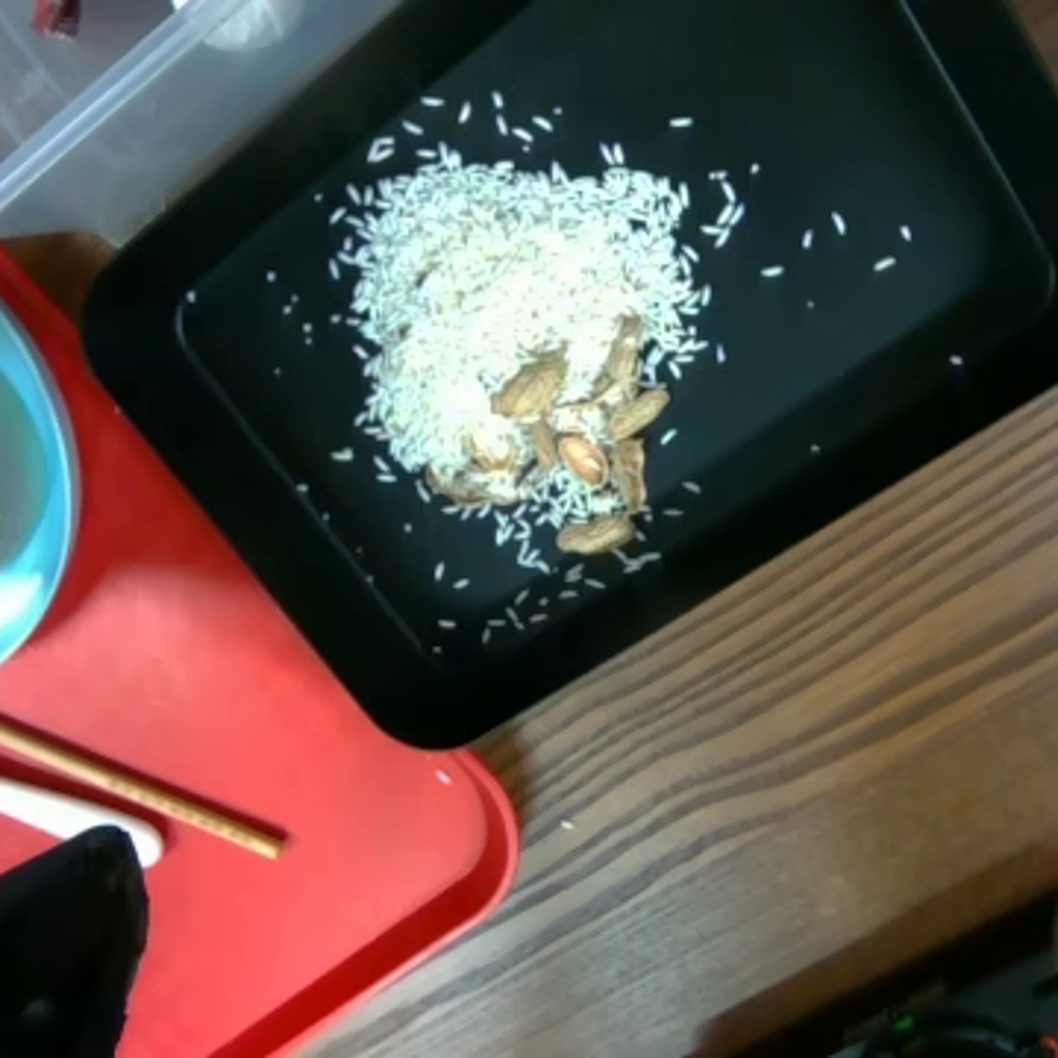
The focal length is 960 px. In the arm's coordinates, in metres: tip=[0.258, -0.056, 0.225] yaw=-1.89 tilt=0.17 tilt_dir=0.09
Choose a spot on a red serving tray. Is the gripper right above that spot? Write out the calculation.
Red serving tray: at (168, 674)
Spot straight below the gripper: (651, 443)
Gap right in the image ≈ -0.183 m
Gap up in the image ≈ -0.094 m
Image right, in the arm's axes = (cos(yaw), sin(yaw)) = (cos(-1.89), sin(-1.89)) = (-0.314, -0.949)
Image up, in the arm's axes = (-sin(yaw), cos(yaw)) = (0.949, -0.314)
Move = gap right × image right + gap up × image up = -0.183 × (-0.314, -0.949) + (-0.094) × (0.949, -0.314) = (-0.032, 0.203) m
Goal = tip + move = (0.258, -0.056) + (-0.032, 0.203) = (0.226, 0.147) m
Length of the move = √((-0.032)² + 0.203²) = 0.206 m
Lined up (within 0.02 m)? 0.206 ≥ 0.02, so no
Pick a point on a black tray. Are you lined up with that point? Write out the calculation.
Black tray: at (886, 104)
Spot straight below the gripper: (651, 443)
Gap right in the image ≈ 0.067 m
Gap up in the image ≈ 0.105 m
Image right, in the arm's axes = (cos(yaw), sin(yaw)) = (cos(-1.89), sin(-1.89)) = (-0.314, -0.949)
Image up, in the arm's axes = (-sin(yaw), cos(yaw)) = (0.949, -0.314)
Move = gap right × image right + gap up × image up = 0.067 × (-0.314, -0.949) + 0.105 × (0.949, -0.314) = (0.079, -0.097) m
Goal = tip + move = (0.258, -0.056) + (0.079, -0.097) = (0.337, -0.153) m
Length of the move = √(0.079² + (-0.097)²) = 0.125 m
Lined up (within 0.02 m)? 0.125 ≥ 0.02, so no
